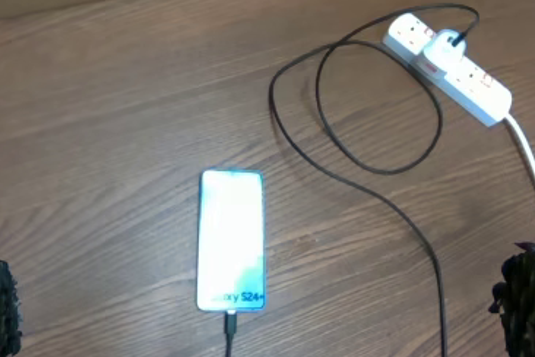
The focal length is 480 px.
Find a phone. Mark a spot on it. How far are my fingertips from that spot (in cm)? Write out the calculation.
Where the fingertips would meet: at (242, 286), depth ~ 9.5 cm
Phone: at (231, 249), depth ~ 54.1 cm
Ahead = object depth - fingertip depth = 54.1 - 9.5 = 44.6 cm
Right of the fingertips ~ -1.7 cm
Down from the fingertips ~ 11.6 cm
Total distance = sqrt(ahead**2 + right**2 + down**2) = sqrt(44.6**2 + (-1.7)**2 + 11.6**2) = 46.1 cm
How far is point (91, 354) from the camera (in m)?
0.477
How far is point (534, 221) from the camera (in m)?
0.644
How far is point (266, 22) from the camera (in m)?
0.691
